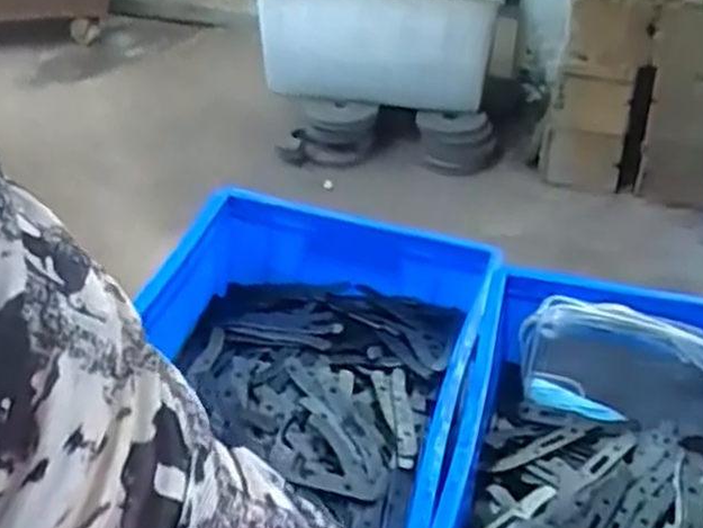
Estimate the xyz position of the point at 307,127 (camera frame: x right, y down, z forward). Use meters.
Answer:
(-0.119, -0.372, 2.346)

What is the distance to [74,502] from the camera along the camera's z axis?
0.152 meters

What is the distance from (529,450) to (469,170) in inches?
70.17

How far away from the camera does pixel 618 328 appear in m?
0.772

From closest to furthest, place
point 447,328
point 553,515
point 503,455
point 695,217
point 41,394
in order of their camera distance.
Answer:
point 41,394 → point 553,515 → point 503,455 → point 447,328 → point 695,217

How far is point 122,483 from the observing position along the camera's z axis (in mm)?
161

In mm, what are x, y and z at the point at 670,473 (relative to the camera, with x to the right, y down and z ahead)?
(264, 173, 703)

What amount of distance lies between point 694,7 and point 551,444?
156.9cm

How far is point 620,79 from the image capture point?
209.4cm

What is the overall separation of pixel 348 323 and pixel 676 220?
151.6cm

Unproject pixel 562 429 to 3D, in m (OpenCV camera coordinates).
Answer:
(0.187, 0.146, 0.758)

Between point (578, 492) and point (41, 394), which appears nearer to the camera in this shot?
point (41, 394)

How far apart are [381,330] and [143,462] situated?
70.2cm

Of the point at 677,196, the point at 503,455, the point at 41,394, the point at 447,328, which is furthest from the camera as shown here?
the point at 677,196

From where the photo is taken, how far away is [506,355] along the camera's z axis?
86.6 centimetres

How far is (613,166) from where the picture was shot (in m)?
2.182

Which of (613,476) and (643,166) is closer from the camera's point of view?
(613,476)

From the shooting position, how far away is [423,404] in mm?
777

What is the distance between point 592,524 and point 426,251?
30.6 cm

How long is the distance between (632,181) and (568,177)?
0.326 m

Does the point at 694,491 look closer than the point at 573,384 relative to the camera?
Yes

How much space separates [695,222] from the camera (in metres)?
2.112

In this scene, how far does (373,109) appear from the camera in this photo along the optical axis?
2.259m
